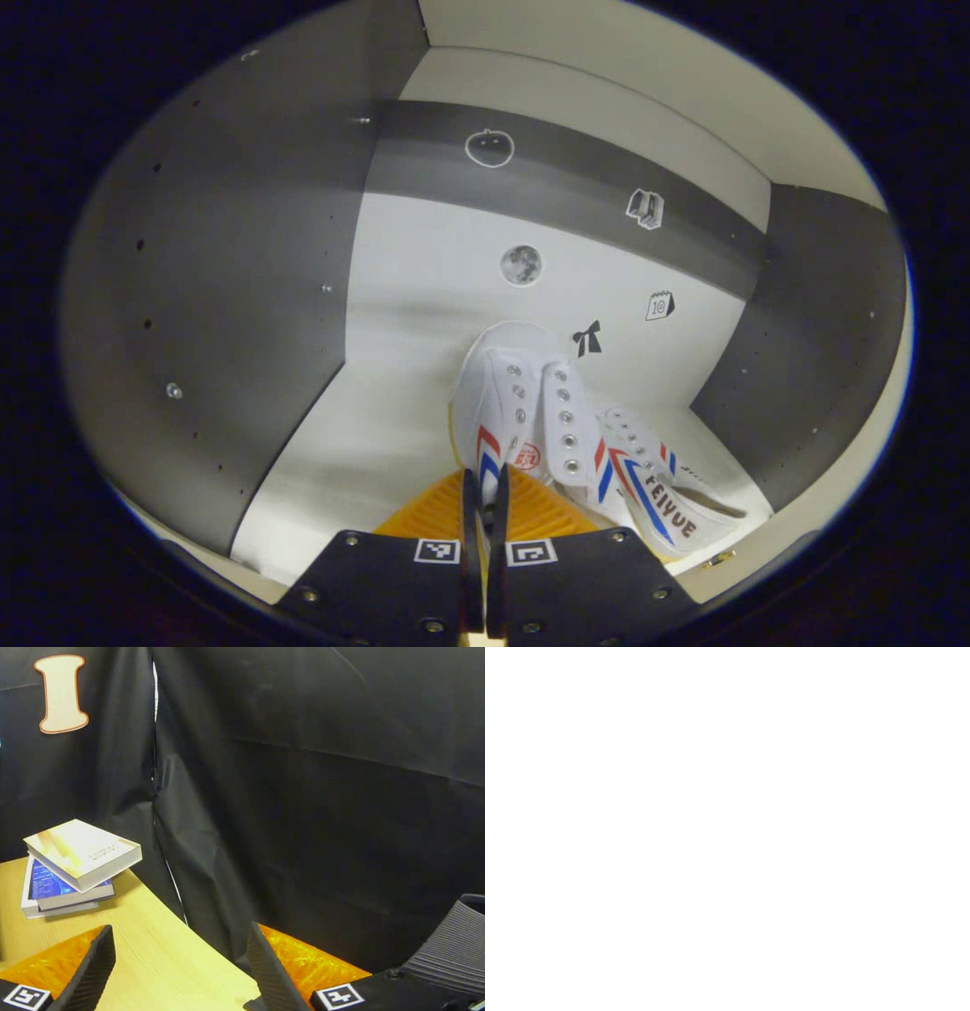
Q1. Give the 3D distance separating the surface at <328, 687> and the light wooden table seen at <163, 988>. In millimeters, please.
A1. Approx. 650 millimetres.

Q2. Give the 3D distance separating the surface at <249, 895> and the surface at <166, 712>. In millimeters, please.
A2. Approx. 693 millimetres.

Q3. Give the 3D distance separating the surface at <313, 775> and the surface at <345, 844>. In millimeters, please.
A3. Approx. 173 millimetres.

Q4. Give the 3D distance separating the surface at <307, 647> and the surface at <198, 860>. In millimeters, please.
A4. Approx. 735 millimetres.

